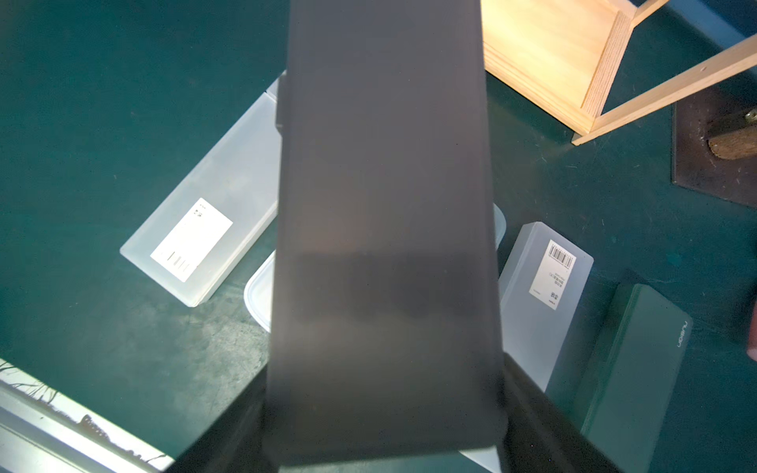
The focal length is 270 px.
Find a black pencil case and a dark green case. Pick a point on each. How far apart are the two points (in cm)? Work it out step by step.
Black pencil case: at (384, 204), depth ≈ 8.6 cm
Dark green case: at (631, 368), depth ≈ 27.2 cm
Gap in the image plane ≈ 29.6 cm
Depth gap = 27.2 - 8.6 = 18.6 cm
Straight-line distance = √(gap in the image plane² + depth gap²) = √(29.6² + 18.6²) = 35.0 cm
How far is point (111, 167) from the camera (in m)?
0.238
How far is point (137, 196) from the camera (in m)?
0.239
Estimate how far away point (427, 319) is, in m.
0.080
